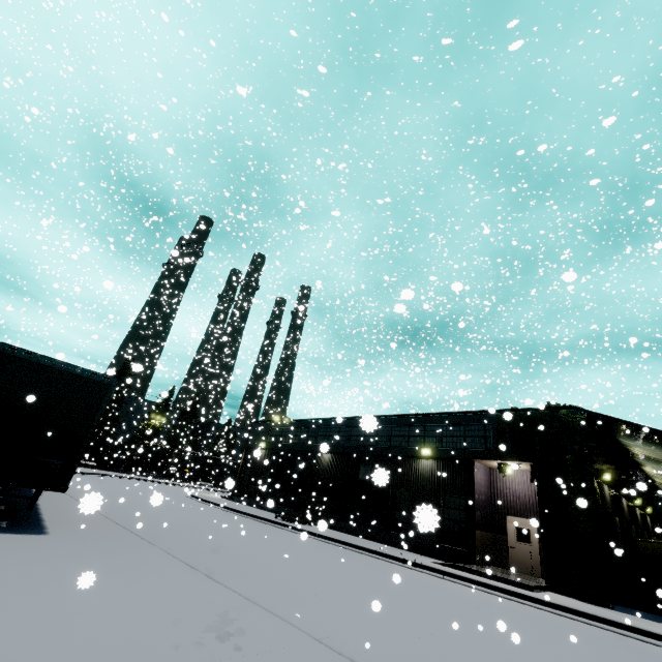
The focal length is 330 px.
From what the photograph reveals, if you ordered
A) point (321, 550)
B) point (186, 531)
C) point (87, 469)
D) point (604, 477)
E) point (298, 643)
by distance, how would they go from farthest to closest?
1. point (87, 469)
2. point (604, 477)
3. point (321, 550)
4. point (186, 531)
5. point (298, 643)

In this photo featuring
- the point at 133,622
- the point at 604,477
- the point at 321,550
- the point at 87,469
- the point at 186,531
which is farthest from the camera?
the point at 87,469

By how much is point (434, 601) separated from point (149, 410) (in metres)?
70.6

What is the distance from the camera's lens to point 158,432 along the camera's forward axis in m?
63.3

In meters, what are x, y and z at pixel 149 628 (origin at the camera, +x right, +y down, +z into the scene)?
(-2.28, 3.73, 4.15)

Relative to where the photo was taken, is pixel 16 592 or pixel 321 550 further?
pixel 321 550

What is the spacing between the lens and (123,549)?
24.8 ft

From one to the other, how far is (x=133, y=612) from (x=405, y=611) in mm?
6508

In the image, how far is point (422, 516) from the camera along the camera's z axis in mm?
2277

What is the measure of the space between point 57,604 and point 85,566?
2.00 metres

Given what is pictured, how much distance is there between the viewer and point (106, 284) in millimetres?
3775

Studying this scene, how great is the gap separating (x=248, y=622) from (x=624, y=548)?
22.1m

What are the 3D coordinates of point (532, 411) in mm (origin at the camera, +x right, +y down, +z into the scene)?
(10627, 4234, 17484)

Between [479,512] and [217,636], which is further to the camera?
[479,512]

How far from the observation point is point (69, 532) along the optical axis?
821 centimetres

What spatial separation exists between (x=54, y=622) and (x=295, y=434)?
90.6 ft

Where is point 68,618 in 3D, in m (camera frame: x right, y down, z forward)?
(-3.17, 3.47, 4.00)

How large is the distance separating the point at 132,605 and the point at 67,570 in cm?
186

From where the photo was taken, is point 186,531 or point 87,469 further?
point 87,469

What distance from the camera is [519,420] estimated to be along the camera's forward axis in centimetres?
1770

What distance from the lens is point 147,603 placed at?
489cm

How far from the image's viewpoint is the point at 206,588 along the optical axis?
239 inches

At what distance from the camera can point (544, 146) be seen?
16.8 feet
